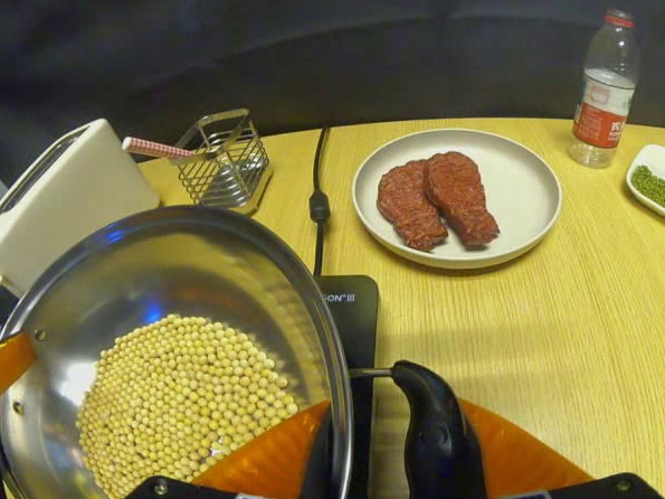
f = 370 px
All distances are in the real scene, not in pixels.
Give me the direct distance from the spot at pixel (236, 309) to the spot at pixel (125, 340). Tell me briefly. approx 10.6cm
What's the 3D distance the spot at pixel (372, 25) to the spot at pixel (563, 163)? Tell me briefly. The distance is about 31.8cm.
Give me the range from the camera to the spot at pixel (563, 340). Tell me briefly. Approximately 22.5cm.
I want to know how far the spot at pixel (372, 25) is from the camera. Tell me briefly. I'd say 38.1cm.
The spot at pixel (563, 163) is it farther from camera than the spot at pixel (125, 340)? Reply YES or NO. YES
